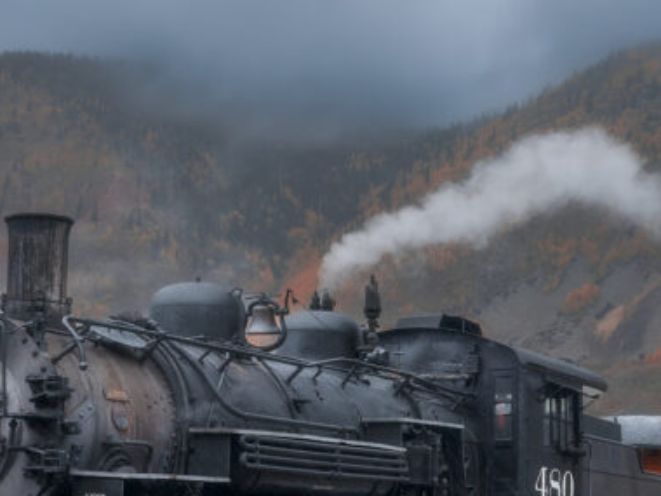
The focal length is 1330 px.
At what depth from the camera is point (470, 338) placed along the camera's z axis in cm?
1724

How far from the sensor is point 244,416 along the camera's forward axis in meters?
12.4

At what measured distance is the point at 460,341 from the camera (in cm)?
1725

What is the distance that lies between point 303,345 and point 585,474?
4.87 metres

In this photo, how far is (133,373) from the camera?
472 inches

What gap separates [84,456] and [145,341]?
1.79 m

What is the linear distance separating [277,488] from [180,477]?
1.37 meters

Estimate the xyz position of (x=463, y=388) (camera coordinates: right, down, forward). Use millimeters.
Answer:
(1672, 1784, 16682)

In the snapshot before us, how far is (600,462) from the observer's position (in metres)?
19.5

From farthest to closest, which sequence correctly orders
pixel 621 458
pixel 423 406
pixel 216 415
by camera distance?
pixel 621 458, pixel 423 406, pixel 216 415

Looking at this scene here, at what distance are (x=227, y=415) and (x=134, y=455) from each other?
119 centimetres

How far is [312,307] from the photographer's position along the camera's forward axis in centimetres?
1675

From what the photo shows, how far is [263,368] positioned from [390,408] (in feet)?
6.34

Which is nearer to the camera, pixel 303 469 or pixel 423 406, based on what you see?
pixel 303 469

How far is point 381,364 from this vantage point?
16023 mm

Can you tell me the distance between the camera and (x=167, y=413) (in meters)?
12.1

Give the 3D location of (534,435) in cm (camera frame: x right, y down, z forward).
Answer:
(253, 234, 1643)

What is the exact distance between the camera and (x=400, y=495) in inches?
569

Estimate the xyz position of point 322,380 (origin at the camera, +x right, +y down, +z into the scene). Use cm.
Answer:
(-9, 145, 1441)

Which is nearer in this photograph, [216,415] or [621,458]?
[216,415]

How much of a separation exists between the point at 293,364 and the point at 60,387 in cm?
377

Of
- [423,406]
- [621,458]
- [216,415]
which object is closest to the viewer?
[216,415]
